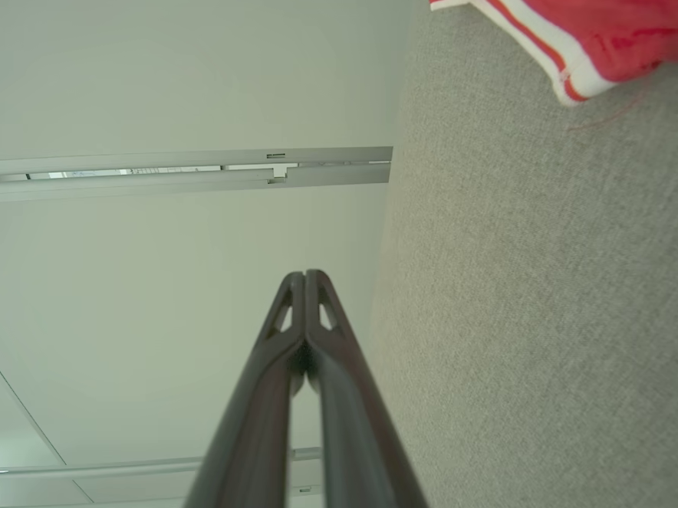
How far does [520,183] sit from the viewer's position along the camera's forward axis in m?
0.211

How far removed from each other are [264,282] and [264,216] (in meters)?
0.153

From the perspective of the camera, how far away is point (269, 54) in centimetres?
57.7

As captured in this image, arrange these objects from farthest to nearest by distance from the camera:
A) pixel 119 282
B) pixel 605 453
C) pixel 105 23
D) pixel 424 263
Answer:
1. pixel 119 282
2. pixel 105 23
3. pixel 424 263
4. pixel 605 453

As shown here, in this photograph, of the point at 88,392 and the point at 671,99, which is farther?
the point at 88,392

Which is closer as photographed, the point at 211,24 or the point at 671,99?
the point at 671,99

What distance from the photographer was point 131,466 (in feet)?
3.428

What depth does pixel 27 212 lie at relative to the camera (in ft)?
2.034

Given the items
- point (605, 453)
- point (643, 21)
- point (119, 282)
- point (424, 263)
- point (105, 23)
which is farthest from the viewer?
point (119, 282)

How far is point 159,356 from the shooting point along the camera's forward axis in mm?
840

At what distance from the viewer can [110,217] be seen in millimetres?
656

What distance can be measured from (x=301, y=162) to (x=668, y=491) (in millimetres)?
616

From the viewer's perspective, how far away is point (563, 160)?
18.2cm

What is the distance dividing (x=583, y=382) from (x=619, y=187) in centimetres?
8.4

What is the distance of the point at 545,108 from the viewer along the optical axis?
0.192 meters

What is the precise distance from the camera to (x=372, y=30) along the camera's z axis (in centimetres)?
59.0

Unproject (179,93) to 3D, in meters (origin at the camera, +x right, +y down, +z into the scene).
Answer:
(-0.255, -0.259, 0.576)

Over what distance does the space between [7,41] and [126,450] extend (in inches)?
40.63

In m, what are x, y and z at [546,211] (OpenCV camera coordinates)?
(0.099, -0.021, 0.194)

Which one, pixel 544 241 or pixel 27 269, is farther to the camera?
pixel 27 269

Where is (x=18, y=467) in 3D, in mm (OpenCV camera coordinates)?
(-930, 626, 965)

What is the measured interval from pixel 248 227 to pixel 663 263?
64.7cm

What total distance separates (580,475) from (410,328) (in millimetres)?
209
